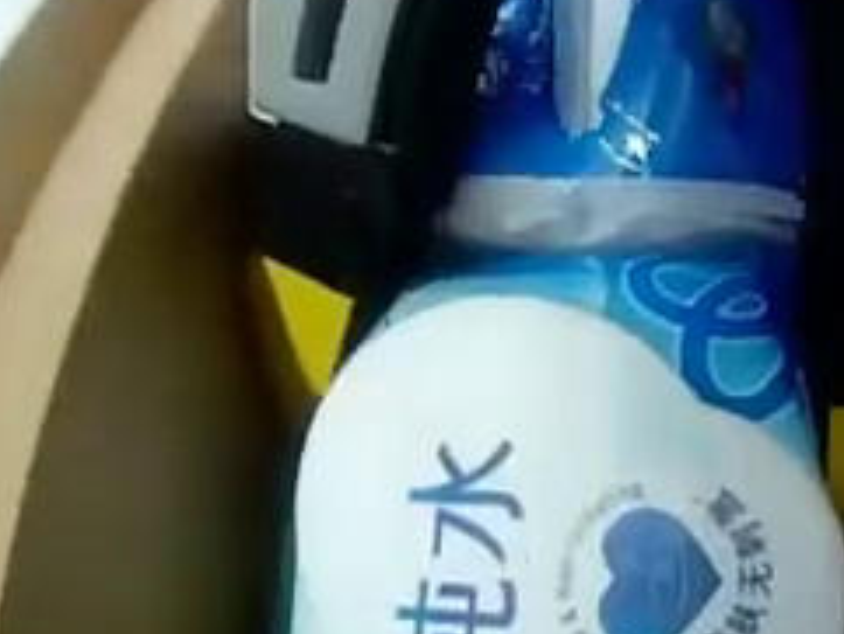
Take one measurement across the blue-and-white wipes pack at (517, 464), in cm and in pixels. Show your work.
Physical size ≈ 7.0 cm
Edges: (305, 452), (819, 481)
Apparent size = √((819 - 305)² + (481 - 452)²) = 515 px
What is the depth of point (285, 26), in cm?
9.0
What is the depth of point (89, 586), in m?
0.079
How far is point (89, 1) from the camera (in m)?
0.211
